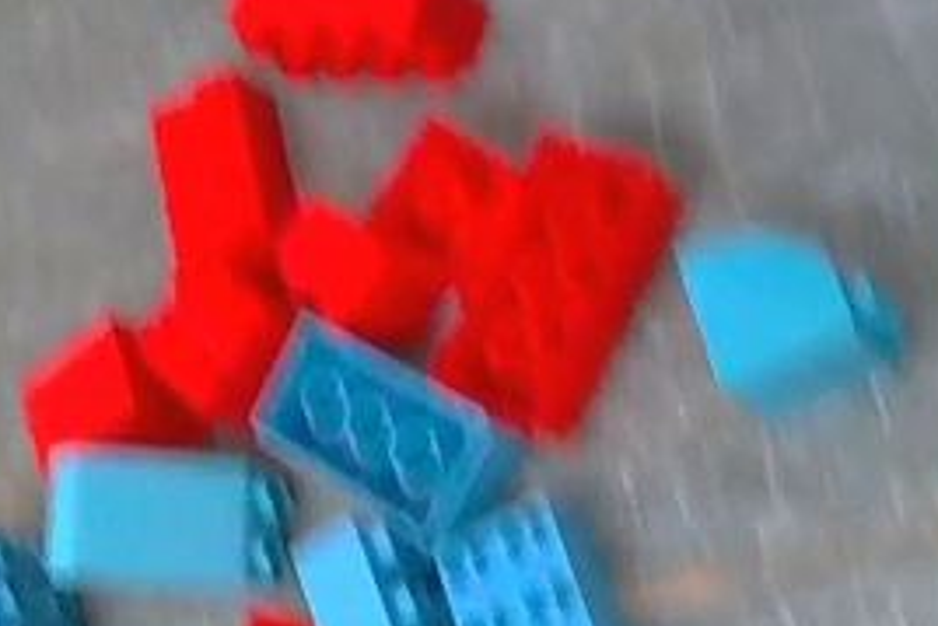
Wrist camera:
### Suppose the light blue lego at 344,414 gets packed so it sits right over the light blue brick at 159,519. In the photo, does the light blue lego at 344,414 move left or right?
left

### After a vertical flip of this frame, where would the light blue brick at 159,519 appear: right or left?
left

